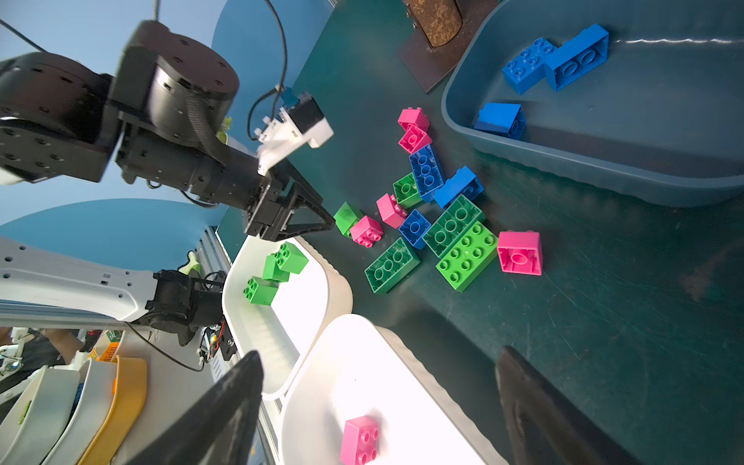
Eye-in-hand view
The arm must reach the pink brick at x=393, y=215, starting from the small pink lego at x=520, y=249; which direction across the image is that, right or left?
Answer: Left.
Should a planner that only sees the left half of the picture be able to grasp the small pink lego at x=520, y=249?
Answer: No.
